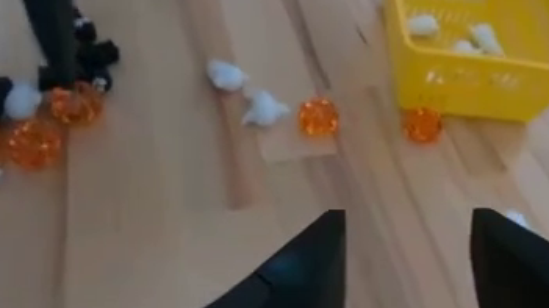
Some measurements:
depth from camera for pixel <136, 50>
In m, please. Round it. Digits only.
0.32
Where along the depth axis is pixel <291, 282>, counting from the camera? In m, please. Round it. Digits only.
0.07
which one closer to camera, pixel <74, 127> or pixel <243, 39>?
pixel <74, 127>
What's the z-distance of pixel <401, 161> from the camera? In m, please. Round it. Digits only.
0.28
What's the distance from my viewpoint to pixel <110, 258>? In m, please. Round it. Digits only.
0.23
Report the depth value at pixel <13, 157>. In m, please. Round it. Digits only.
0.26
